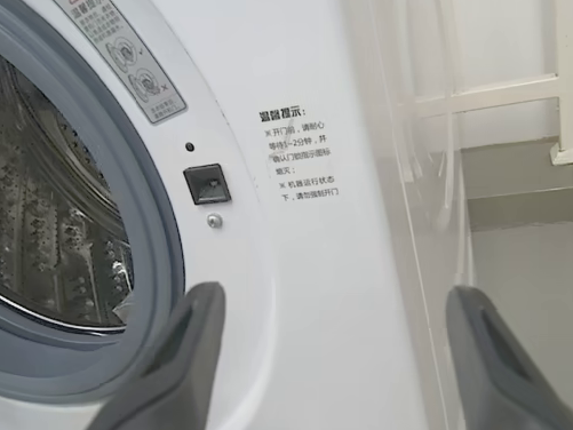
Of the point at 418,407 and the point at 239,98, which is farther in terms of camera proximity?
the point at 418,407

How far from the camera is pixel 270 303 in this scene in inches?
12.40

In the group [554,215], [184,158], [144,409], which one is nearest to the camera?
[144,409]

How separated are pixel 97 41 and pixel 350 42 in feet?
0.421

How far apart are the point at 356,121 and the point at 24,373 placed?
353mm

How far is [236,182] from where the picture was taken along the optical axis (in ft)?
0.959

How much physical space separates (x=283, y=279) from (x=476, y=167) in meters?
0.848

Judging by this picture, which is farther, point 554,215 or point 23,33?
point 554,215

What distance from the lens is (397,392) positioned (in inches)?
12.19

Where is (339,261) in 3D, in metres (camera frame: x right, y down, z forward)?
(0.026, 0.023, 0.277)

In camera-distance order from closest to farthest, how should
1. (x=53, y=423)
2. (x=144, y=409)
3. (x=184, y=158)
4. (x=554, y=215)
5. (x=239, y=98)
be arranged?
(x=144, y=409) < (x=239, y=98) < (x=184, y=158) < (x=53, y=423) < (x=554, y=215)

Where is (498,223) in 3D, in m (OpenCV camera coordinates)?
(0.379, 0.017, 0.993)

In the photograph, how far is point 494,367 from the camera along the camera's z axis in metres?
0.082

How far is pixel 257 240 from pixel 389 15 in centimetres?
14.0

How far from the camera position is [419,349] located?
0.300 meters

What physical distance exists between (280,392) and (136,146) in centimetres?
16.5

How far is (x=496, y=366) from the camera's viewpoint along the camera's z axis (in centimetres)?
8.2

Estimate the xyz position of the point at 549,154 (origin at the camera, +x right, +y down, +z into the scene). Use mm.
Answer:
(487, -110, 1019)

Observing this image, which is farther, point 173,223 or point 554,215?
point 554,215

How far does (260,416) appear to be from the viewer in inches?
13.90

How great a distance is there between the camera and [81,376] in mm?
421

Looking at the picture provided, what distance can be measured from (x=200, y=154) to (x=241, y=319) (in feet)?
0.349

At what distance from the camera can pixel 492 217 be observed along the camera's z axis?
3.235 feet
